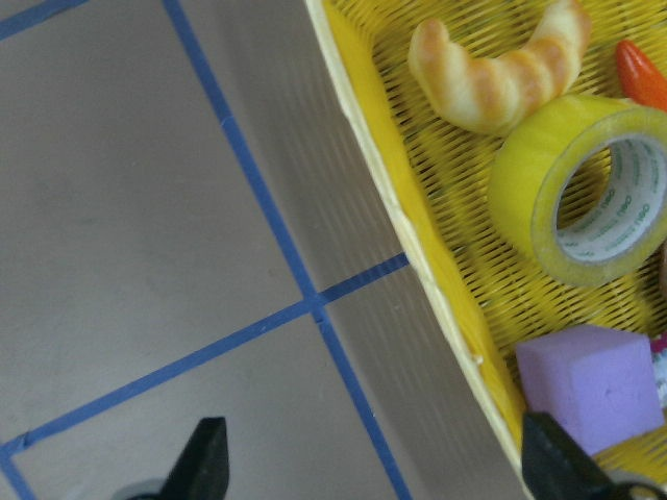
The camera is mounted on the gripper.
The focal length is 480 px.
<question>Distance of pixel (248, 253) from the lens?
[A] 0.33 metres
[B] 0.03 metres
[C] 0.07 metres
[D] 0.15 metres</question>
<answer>[A]</answer>
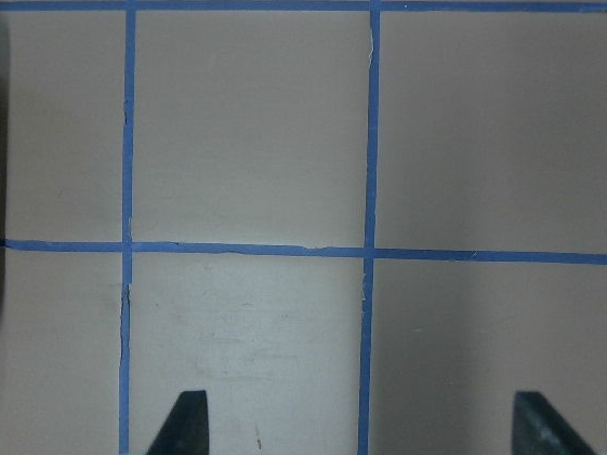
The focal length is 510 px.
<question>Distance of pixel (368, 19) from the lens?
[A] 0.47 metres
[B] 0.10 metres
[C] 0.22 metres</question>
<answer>[A]</answer>
